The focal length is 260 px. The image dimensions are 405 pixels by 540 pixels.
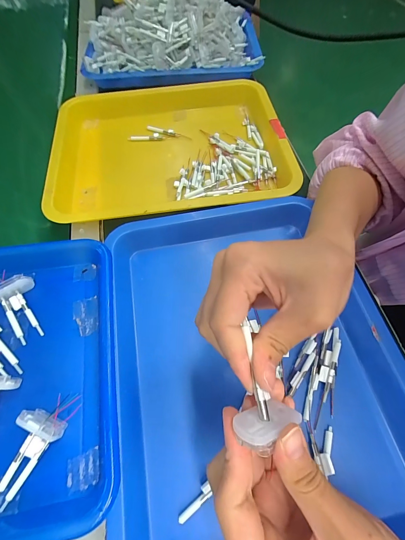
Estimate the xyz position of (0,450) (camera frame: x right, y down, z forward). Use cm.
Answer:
(-16.7, 14.9, 21.7)

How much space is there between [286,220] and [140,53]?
1.382 feet

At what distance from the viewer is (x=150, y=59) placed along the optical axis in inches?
18.08

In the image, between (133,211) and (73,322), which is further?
(133,211)

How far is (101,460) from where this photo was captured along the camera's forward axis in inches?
8.54

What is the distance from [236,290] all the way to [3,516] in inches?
9.78

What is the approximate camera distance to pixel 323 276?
0.14 metres

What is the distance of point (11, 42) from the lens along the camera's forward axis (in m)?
0.84

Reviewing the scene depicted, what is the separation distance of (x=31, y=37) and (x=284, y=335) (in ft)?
4.00

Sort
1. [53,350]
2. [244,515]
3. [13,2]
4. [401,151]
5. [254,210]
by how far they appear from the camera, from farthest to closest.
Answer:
[13,2]
[254,210]
[53,350]
[401,151]
[244,515]

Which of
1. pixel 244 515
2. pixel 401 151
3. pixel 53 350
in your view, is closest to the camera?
pixel 244 515

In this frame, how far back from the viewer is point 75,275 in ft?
0.98

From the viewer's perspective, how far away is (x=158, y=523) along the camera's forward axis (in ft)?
0.68

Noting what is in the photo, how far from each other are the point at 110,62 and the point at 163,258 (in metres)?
0.40

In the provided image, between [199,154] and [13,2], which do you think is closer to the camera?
[199,154]

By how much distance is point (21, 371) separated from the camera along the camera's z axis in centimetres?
24.4

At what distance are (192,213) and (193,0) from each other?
1.508 feet

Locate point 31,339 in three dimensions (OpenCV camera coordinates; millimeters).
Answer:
(-168, 68, 258)

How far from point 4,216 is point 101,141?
692mm

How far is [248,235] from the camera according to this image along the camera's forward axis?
33.6 cm

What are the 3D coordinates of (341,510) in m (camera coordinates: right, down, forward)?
(0.060, 0.104, 0.114)

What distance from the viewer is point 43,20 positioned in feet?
2.71

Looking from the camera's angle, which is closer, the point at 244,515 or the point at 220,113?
the point at 244,515
